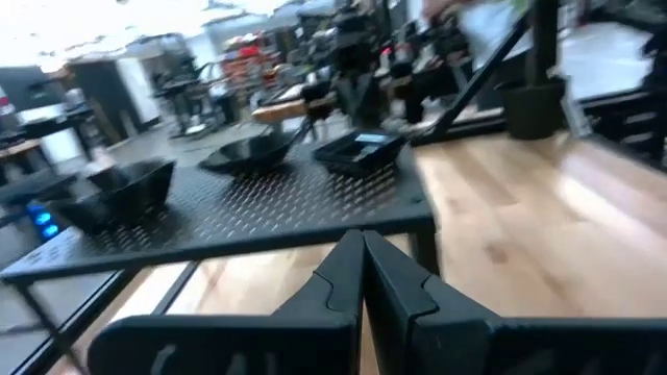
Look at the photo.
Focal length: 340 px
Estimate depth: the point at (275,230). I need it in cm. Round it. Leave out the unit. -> 22
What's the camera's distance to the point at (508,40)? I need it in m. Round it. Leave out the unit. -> 0.67
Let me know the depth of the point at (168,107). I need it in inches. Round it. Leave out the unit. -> 173
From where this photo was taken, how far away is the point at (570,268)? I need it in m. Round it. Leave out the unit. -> 0.32
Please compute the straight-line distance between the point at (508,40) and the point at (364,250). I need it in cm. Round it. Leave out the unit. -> 75
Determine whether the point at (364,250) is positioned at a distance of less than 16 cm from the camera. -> Yes
